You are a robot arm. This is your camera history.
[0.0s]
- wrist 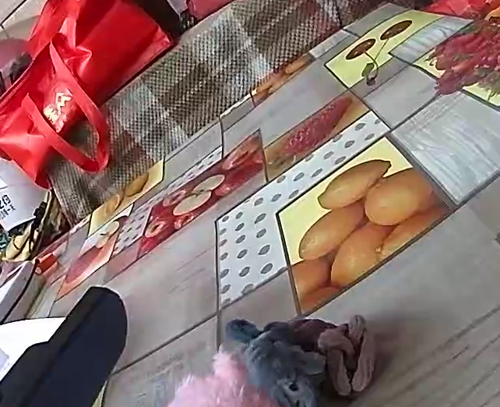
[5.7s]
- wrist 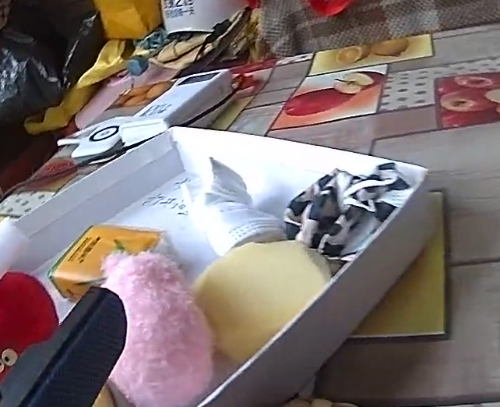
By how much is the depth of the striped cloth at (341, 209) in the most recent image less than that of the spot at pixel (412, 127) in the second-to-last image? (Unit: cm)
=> 6.4
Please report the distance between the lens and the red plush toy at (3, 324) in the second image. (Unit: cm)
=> 21.7
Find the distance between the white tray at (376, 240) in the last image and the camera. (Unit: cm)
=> 20.7
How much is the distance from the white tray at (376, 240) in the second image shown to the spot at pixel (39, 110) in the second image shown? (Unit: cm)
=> 103.7
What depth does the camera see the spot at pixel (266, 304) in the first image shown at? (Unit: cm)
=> 28.3
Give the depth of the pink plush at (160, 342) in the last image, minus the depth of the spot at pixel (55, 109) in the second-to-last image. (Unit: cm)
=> -63.0
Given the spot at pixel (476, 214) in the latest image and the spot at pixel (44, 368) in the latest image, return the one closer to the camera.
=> spot at pixel (44, 368) in the latest image
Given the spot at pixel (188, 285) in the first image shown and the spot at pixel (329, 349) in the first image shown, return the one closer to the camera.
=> spot at pixel (329, 349) in the first image shown
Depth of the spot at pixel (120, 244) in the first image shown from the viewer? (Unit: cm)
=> 55.1
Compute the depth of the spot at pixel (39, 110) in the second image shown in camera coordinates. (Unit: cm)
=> 105.0
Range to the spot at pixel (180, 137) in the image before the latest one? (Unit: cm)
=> 84.5
